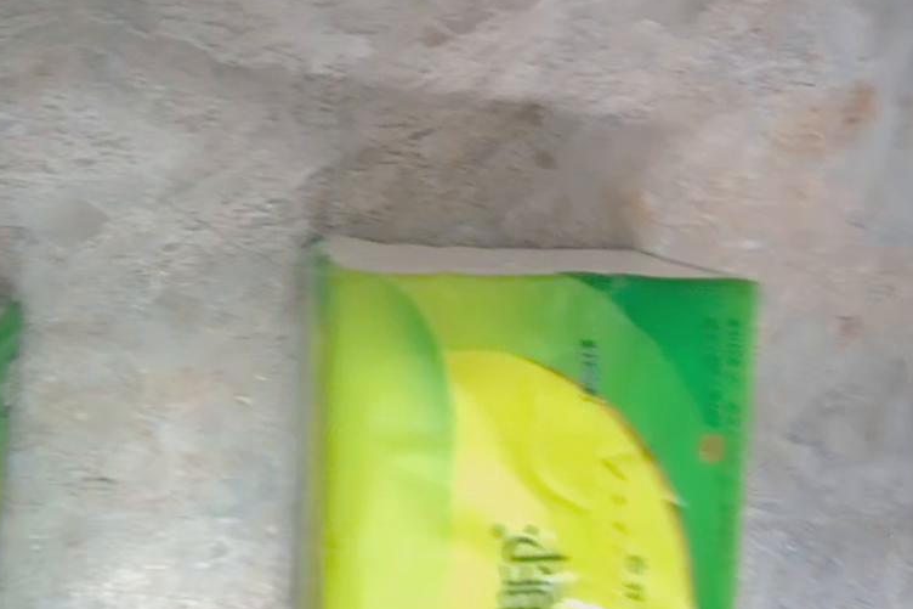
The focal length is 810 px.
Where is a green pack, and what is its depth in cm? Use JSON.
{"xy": [532, 388], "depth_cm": 16.8}
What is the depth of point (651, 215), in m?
0.237
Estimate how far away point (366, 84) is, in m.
0.222
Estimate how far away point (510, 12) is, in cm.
22.6
